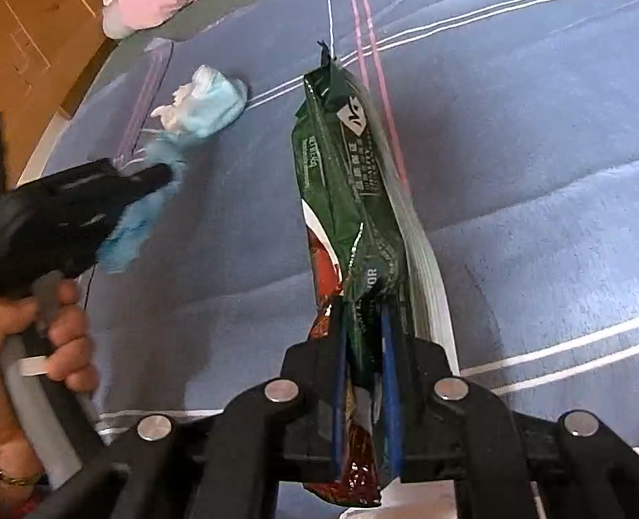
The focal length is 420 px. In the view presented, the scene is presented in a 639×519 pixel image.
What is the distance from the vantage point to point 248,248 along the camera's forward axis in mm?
304

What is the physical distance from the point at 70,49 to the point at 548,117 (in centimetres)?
103.5

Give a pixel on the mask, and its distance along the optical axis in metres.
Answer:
(212,100), 0.380 metres

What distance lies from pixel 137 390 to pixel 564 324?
28.7 centimetres

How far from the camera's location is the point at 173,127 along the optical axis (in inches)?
15.29

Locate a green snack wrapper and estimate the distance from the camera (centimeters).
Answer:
(348, 168), 14.6 centimeters

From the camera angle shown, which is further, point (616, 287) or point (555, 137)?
point (555, 137)

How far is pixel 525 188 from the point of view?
223mm

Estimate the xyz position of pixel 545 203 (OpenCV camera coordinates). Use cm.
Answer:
(12.7, -2.9, 21.2)

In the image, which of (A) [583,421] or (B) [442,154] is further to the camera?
(B) [442,154]

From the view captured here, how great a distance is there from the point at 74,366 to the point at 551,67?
1.197 feet

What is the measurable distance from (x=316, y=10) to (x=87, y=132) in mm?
425

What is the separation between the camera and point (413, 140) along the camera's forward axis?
0.281 metres

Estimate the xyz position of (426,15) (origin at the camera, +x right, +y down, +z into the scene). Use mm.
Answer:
(101, -236, 349)

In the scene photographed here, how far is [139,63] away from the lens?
2.081ft

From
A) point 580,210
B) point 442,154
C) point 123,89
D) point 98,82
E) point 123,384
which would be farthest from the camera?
point 98,82

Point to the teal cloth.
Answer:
(134, 229)

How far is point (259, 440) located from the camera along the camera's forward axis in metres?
0.069

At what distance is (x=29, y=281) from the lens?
19.2cm

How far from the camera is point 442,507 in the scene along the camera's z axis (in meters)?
0.137
